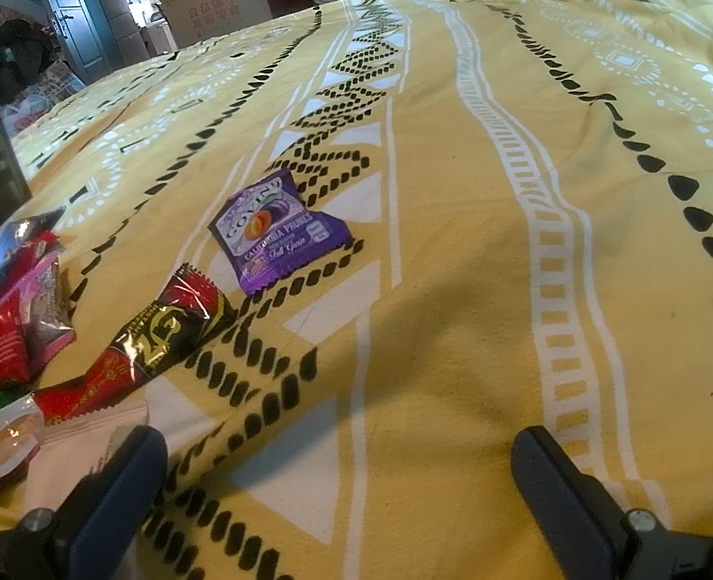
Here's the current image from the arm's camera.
what depth is the point at (x=154, y=419) at
About 0.119 m
Determine whether the cup at pixel (x=4, y=443) is positioned at a distance of less than 0.06 m from the camera. (Y/N)
N
Compute the norm of the vector from the point at (x=154, y=419) to the purple prune packet at pixel (x=278, y=230).
About 0.091 m
